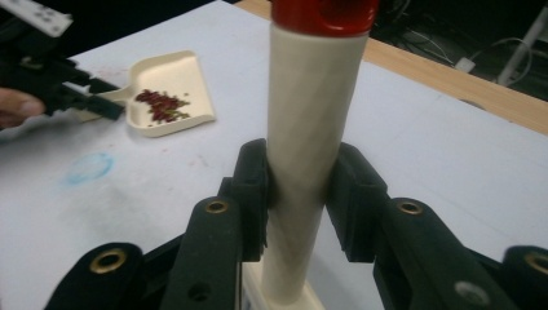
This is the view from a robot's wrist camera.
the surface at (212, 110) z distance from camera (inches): 15
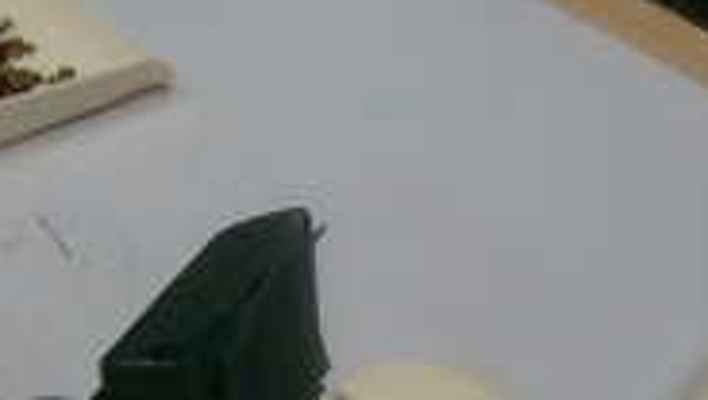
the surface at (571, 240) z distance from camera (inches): 12
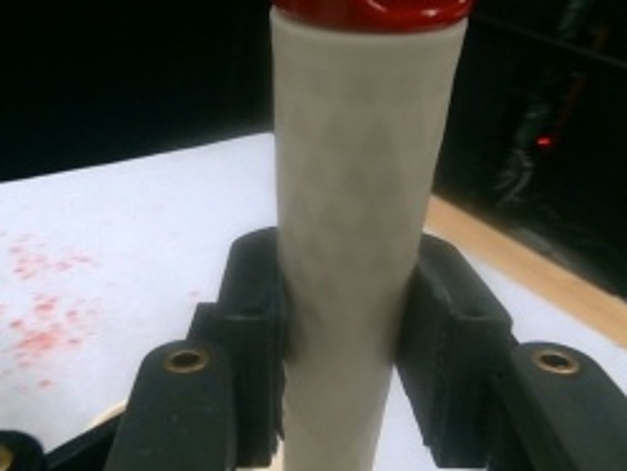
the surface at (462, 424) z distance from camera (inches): 3
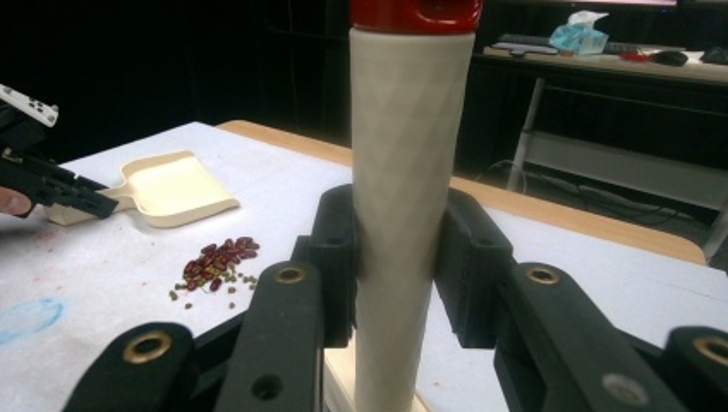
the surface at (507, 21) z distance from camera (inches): 66
